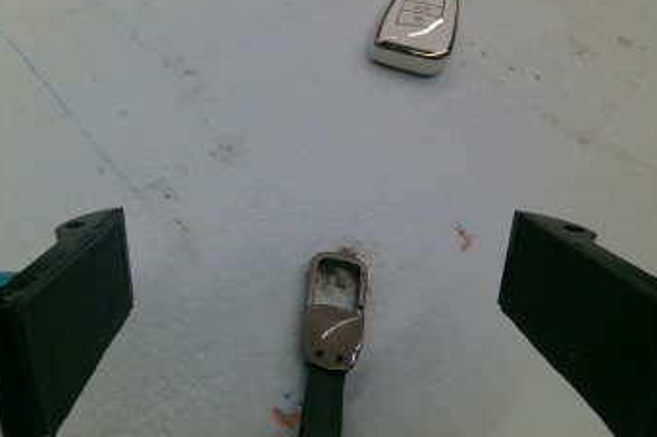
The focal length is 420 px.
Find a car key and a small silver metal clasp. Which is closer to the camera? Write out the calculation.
Car key: pixel (411, 47), depth ~ 21.1 cm
Small silver metal clasp: pixel (332, 324), depth ~ 13.9 cm
Comparison: 13.9 < 21.1
Closer: small silver metal clasp
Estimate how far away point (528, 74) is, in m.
0.227
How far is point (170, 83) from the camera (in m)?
0.209
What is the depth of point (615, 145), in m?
0.202
